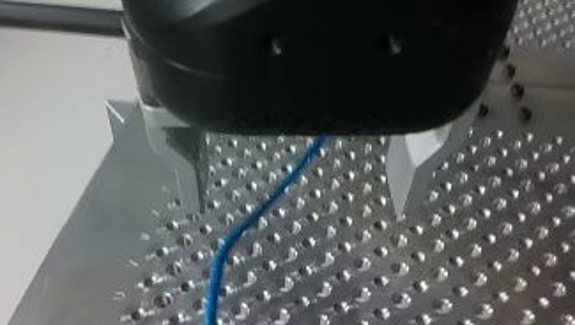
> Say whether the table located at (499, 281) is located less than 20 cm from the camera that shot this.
no
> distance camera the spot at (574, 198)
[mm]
approximately 342 mm
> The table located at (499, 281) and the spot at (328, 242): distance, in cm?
approximately 9.2 cm
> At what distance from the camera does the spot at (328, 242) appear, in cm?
approximately 30.7 cm
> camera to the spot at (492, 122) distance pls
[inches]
approximately 15.6 in
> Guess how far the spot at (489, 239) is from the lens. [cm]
approximately 31.4 cm
